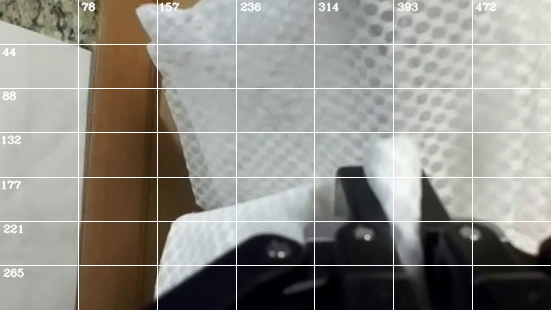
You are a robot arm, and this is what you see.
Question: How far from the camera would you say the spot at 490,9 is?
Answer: Approximately 19.1 cm

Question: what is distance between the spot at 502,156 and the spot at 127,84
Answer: Approximately 21.6 cm

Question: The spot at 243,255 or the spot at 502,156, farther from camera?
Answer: The spot at 502,156

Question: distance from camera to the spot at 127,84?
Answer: Approximately 34.4 cm

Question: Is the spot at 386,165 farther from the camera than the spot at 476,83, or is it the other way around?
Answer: The spot at 476,83

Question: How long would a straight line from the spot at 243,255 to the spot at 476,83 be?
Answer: Approximately 11.5 cm

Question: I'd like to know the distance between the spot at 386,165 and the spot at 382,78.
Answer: Approximately 5.4 cm

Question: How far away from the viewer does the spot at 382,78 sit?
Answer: Approximately 20.3 cm

